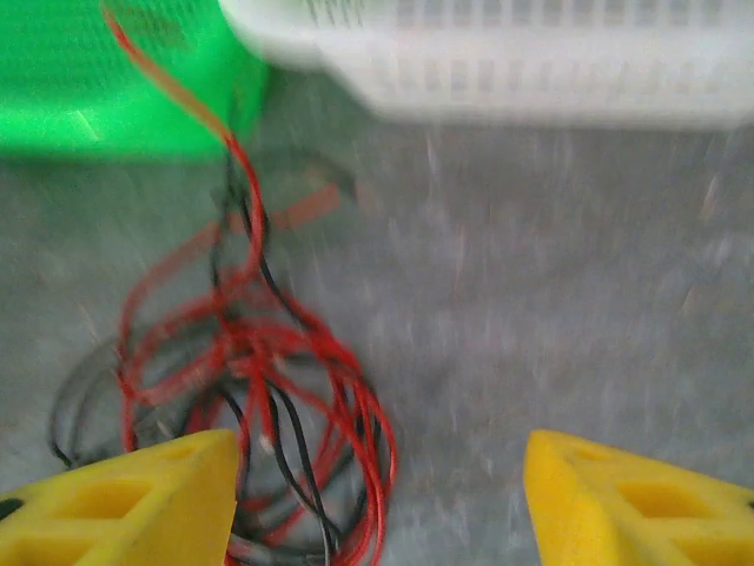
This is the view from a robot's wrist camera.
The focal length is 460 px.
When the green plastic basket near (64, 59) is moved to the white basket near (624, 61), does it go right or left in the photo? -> Right.
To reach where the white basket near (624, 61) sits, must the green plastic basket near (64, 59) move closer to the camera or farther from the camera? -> Closer.
